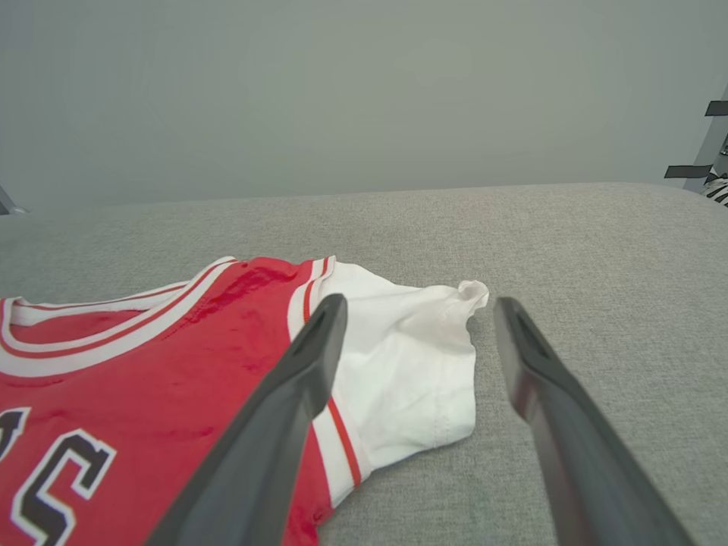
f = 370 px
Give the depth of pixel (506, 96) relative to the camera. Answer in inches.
18.6 inches

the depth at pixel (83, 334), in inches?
9.3 inches

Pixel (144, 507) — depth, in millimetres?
140 millimetres

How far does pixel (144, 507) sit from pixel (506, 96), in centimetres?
53.1 centimetres

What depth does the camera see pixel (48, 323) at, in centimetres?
24.9 centimetres

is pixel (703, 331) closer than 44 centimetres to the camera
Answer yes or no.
yes

